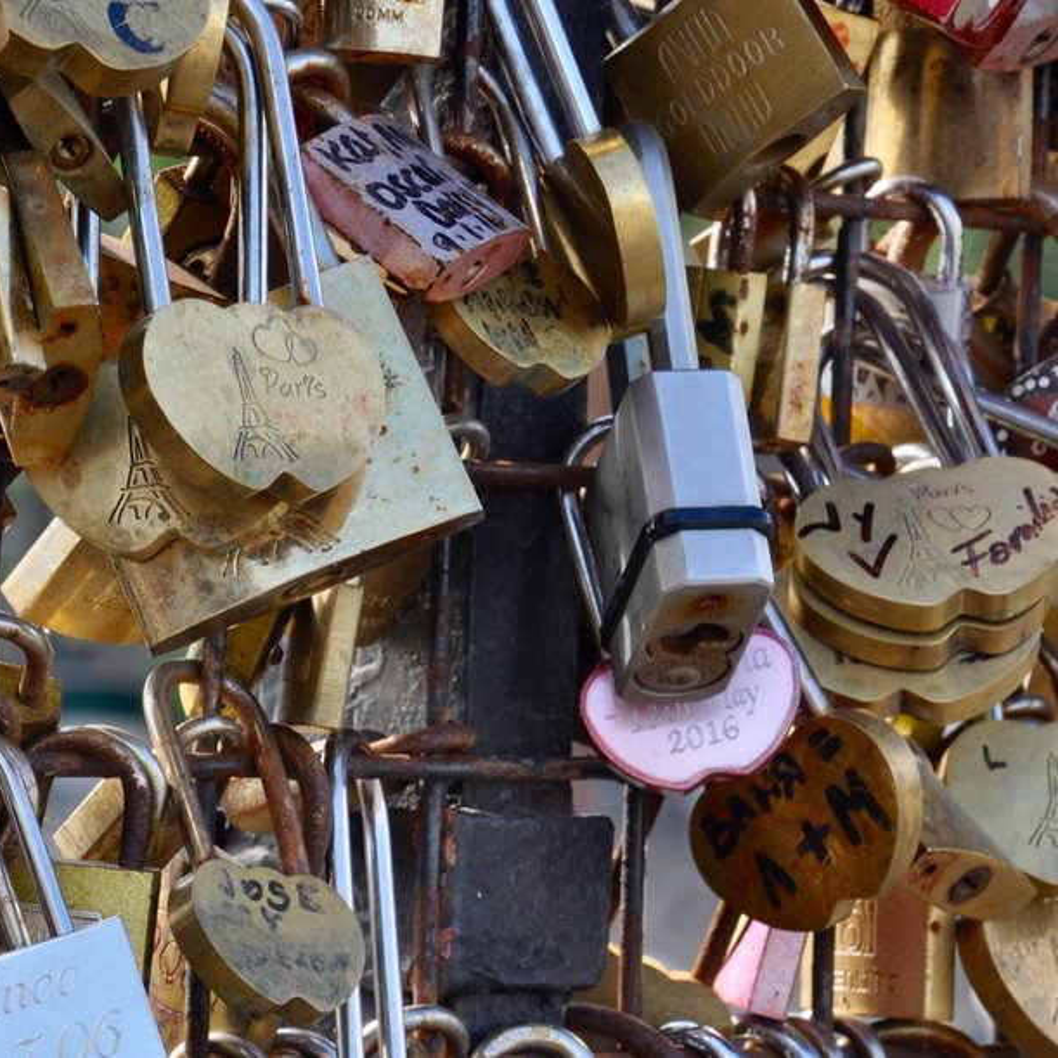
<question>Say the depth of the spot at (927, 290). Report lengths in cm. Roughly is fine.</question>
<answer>The distance from the camera to the spot at (927, 290) is 75 cm.</answer>
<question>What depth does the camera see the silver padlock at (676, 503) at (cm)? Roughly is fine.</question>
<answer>Seen from the camera, the silver padlock at (676, 503) lies at a depth of 60 cm.</answer>
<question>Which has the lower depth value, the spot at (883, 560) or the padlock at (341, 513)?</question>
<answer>In the depth comparison of the spot at (883, 560) and the padlock at (341, 513), the closer one is the padlock at (341, 513).</answer>
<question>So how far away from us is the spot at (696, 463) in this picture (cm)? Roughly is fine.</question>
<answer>The spot at (696, 463) lies at roughly 61 cm from the camera.</answer>
